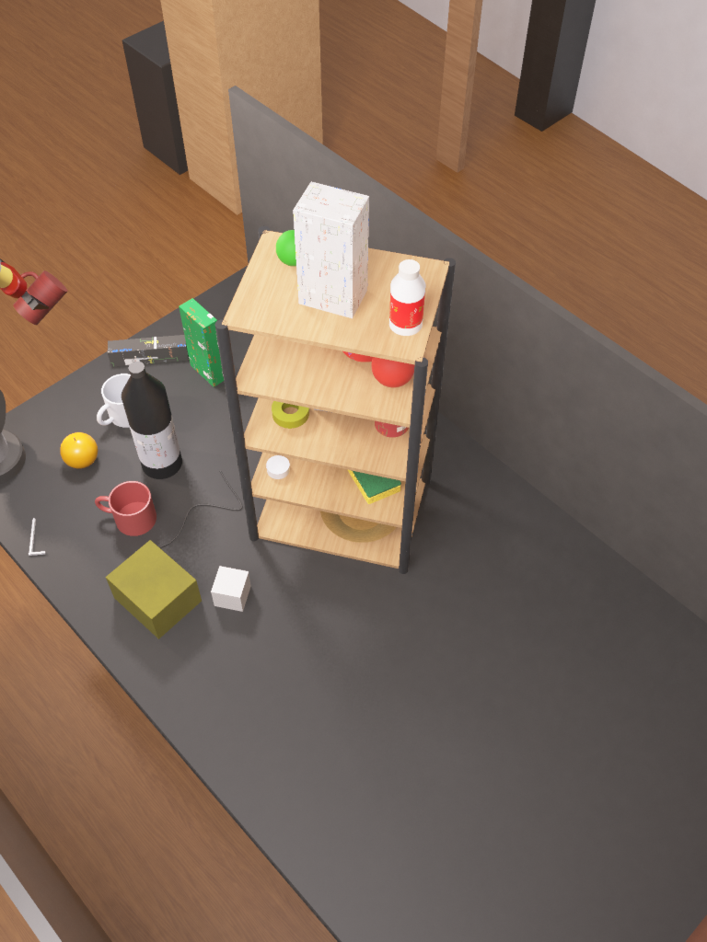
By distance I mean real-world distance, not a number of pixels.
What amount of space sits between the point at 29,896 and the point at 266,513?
92.5 cm

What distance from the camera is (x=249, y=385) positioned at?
5.385ft

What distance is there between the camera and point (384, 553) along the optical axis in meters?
1.989

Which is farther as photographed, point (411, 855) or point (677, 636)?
point (677, 636)

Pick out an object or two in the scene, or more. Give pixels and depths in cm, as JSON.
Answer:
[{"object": "cube", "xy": [231, 589], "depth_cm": 188.5}]

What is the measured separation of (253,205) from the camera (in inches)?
90.91

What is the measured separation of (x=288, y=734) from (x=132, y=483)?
60.8cm

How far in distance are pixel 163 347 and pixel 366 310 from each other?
86.2cm

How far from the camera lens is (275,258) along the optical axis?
5.242 feet

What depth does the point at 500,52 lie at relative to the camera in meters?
4.172

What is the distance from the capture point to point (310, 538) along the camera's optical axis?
79.08 inches

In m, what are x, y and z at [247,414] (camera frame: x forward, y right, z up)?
(2.208, -0.239, 0.127)

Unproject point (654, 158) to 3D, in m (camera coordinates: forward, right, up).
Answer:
(3.808, 1.165, 1.211)

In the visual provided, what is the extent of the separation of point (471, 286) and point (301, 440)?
17.33 inches

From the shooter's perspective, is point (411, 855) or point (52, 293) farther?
point (52, 293)

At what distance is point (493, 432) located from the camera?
2.091 m

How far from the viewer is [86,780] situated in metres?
2.431

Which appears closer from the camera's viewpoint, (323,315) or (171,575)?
(323,315)
